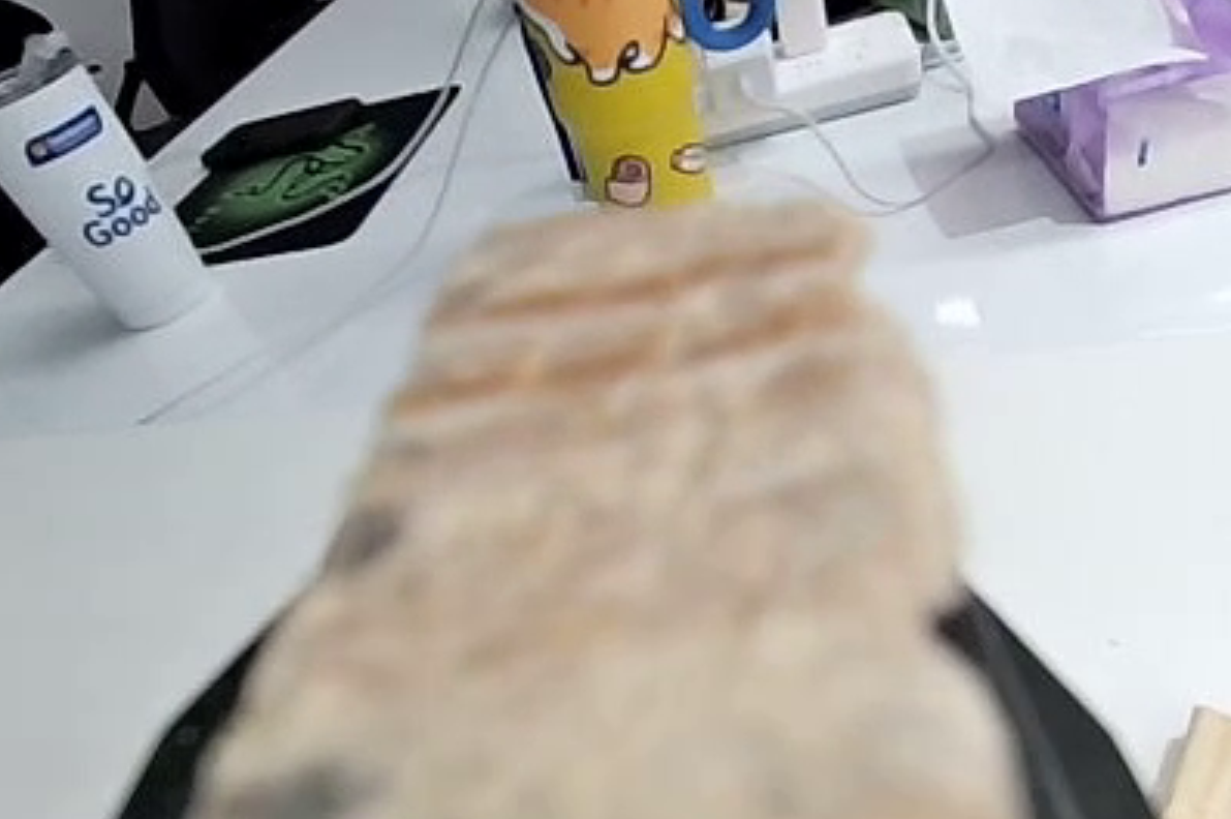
Q: If the picture were gradually cropped from its right side, which of the white tumbler or the purple tissue pack would survive longer?
(a) the purple tissue pack (b) the white tumbler
A: (b) the white tumbler
Q: Hauling the purple tissue pack over to the white tumbler, which side of the purple tissue pack is the trailing side, right or left?
(a) left (b) right
A: (b) right
